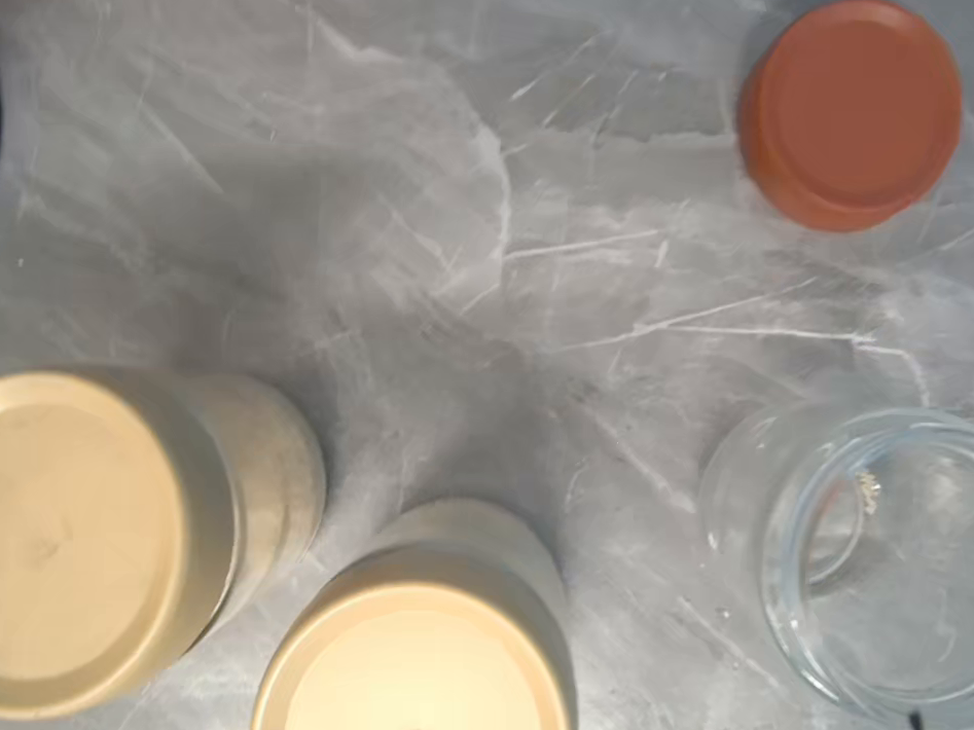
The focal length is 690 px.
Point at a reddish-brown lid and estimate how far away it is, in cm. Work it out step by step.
Pixel: (851, 108)
Endpoints: (772, 47), (933, 185)
Size in the image = sqrt((933 - 772)**2 + (185 - 47)**2) = 212 px
True size ~ 8.0 cm
Distance from the camera = focal length * true size / size in the image = 690 * 8.0 / 212 = 26.0 cm
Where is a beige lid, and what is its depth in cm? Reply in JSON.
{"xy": [412, 721], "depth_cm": 17.4}
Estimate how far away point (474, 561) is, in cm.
18.8
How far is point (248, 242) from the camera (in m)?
0.289
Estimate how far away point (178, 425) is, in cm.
18.3
